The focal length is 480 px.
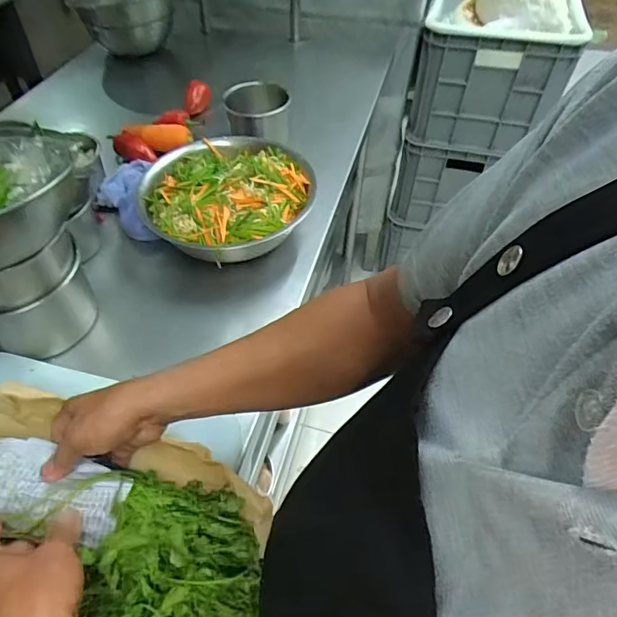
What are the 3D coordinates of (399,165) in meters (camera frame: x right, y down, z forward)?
(0.265, -0.421, 1.428)

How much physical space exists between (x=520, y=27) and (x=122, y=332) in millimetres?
1063

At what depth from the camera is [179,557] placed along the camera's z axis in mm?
367

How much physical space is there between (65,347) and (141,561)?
31.5 centimetres

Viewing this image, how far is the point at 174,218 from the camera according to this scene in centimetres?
63.9

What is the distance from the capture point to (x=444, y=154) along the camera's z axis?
1.312 meters

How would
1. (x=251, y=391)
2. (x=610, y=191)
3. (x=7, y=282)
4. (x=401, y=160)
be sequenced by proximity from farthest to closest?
(x=401, y=160)
(x=7, y=282)
(x=251, y=391)
(x=610, y=191)

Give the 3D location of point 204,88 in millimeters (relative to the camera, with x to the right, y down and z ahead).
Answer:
(-207, -435, 933)

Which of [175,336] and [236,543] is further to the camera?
[175,336]

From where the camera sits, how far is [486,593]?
15.8 centimetres

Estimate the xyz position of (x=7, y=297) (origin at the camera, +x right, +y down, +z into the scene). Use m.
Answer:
(-0.330, -0.012, 0.506)

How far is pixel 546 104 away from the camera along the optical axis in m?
1.164

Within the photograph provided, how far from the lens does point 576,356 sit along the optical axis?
0.529 feet

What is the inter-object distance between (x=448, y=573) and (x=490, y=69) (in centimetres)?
120.1

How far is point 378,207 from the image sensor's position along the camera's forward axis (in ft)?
5.123

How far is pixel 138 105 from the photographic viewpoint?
1.067 meters

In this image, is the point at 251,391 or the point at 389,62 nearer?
the point at 251,391

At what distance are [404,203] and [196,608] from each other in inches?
50.25

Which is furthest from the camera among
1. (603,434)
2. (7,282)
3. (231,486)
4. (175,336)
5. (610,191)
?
(175,336)

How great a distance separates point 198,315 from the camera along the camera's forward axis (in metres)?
0.661

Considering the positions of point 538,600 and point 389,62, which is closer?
point 538,600

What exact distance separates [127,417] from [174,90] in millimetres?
959

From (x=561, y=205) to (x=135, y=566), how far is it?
38.1 centimetres
